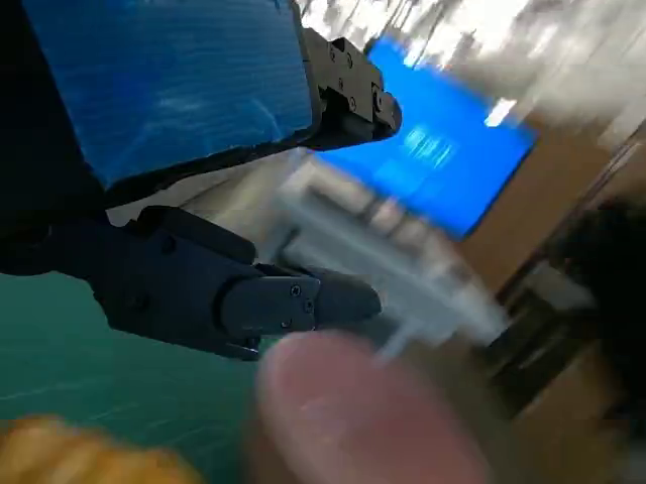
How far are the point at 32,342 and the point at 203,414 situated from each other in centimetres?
14.3

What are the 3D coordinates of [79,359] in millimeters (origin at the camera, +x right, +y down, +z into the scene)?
(-190, 90, 307)

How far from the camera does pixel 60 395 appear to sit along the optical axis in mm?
274

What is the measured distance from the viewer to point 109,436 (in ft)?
0.887

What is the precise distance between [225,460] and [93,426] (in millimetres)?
101

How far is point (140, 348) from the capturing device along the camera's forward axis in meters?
0.355

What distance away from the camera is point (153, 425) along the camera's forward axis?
0.978 feet

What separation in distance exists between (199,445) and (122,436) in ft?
0.191

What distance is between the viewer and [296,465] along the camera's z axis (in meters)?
0.232

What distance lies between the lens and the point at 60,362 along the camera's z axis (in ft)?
0.965

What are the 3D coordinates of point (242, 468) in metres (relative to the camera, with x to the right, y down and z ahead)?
(-0.062, 0.177, 0.310)

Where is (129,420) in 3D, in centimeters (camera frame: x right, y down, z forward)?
(-14.1, 13.0, 28.9)

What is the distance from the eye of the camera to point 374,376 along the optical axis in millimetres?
395

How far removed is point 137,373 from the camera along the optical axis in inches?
12.94

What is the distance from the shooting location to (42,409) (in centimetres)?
25.8
